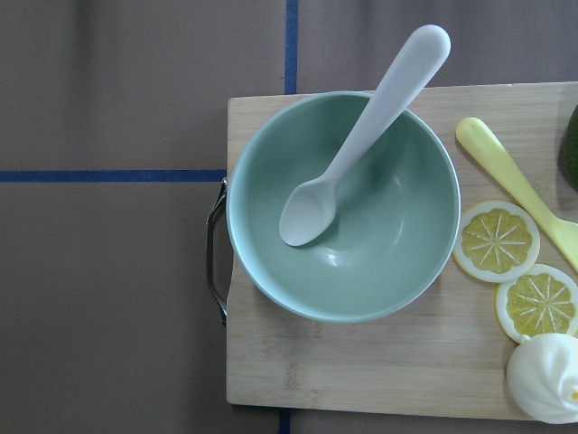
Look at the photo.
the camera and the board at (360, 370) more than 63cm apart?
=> no
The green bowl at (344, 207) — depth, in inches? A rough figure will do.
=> The green bowl at (344, 207) sits about 12in away.
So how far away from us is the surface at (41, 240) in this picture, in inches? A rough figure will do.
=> Looks like 14in.
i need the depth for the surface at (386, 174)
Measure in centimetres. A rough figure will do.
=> It's roughly 28cm from the lens.
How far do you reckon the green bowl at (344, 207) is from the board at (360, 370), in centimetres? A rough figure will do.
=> ~12cm
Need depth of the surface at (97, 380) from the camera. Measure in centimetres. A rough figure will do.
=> Its depth is about 35cm.
